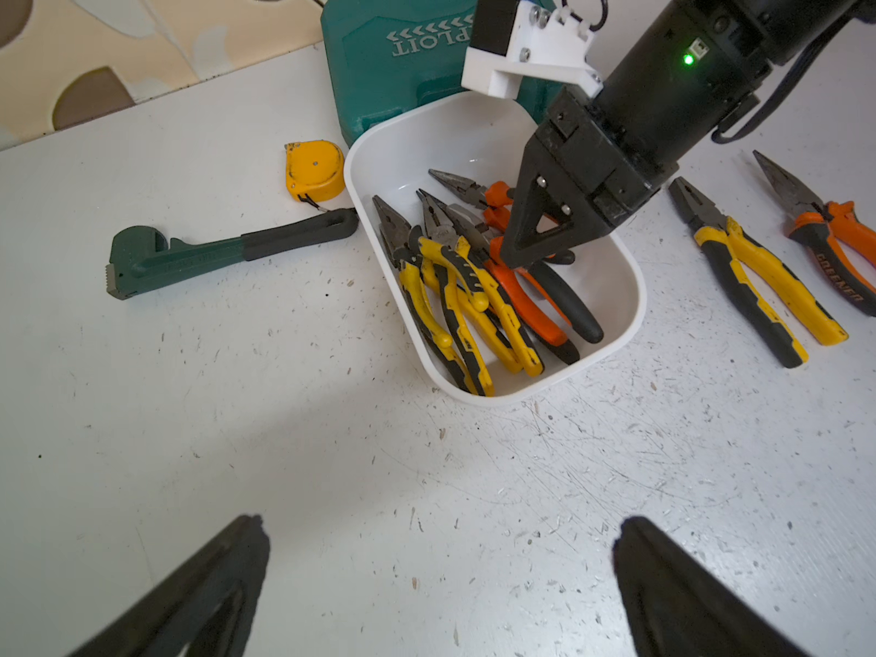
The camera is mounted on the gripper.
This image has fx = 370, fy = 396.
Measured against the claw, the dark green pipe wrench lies left.
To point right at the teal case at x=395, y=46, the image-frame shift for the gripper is up.
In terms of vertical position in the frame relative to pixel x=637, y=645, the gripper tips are further up.
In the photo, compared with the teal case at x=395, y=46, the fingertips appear lower.
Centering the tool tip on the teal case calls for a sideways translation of 0.05 metres left.
